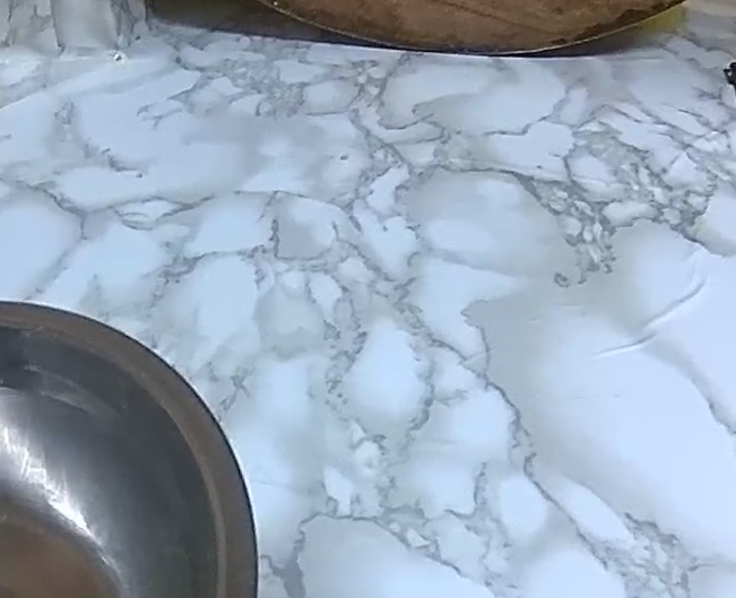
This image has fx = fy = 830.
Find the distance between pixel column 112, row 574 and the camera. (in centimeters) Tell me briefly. Pixel column 112, row 574 appears at a camera distance of 18.2 centimeters.
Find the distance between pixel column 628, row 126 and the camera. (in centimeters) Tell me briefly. Pixel column 628, row 126 appears at a camera distance of 40.7 centimeters.
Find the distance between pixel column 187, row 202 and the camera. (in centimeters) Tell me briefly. Pixel column 187, row 202 appears at a camera distance of 35.4 centimeters.
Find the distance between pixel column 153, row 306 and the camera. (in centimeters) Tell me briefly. Pixel column 153, row 306 appears at a camera distance of 30.5 centimeters.
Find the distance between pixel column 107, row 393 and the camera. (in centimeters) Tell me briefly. Pixel column 107, row 393 appears at a camera distance of 18.5 centimeters.
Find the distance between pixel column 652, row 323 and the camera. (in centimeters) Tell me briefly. Pixel column 652, row 323 appears at a camera distance of 30.3 centimeters.
